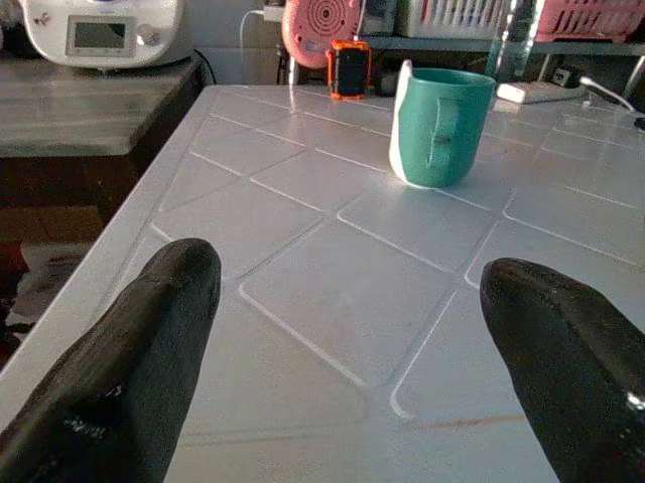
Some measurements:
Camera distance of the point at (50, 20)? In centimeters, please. ~71.6 cm.
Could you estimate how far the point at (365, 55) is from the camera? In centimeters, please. ~63.6 cm.
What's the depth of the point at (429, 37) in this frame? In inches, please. ~29.1 in.
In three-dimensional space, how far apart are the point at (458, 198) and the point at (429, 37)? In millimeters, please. ~519 mm.
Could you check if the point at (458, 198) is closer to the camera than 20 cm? Nope.
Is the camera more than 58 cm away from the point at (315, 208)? Nope.
